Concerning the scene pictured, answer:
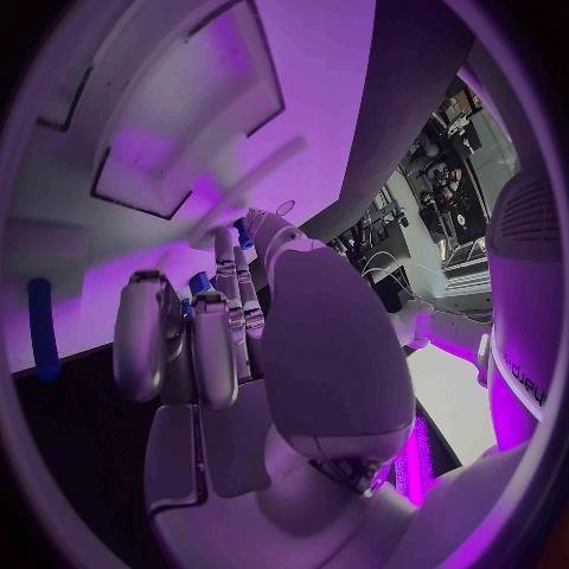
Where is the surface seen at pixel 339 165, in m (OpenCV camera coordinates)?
(0.065, -0.104, 0.150)

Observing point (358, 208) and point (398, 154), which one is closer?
point (398, 154)

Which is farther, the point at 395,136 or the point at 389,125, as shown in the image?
the point at 395,136

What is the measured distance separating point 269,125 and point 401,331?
17.96 inches

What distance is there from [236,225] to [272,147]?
0.201ft

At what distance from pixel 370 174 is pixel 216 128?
0.267 meters

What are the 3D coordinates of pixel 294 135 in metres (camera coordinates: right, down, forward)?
(0.009, -0.078, 0.087)

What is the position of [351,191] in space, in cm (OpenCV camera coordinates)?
(12.6, -13.2, 25.0)

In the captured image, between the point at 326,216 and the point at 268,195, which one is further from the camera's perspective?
the point at 326,216

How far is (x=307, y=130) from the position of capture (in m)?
0.089

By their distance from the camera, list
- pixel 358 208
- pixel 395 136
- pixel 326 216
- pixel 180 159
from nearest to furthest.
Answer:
pixel 180 159 < pixel 395 136 < pixel 326 216 < pixel 358 208

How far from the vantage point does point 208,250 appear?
0.146m

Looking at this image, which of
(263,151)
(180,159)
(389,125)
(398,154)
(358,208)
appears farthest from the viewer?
(358,208)

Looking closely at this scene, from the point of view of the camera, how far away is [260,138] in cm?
7.7

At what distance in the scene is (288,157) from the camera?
98 millimetres

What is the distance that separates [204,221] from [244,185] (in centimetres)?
3.9

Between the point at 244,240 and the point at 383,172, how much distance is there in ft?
0.929

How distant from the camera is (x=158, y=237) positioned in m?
0.094

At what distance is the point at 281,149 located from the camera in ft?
0.307

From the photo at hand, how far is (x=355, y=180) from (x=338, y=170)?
78mm

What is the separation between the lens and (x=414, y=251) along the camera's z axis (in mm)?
2284

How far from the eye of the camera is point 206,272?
18.3 cm

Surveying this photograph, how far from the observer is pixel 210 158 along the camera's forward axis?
5.7cm
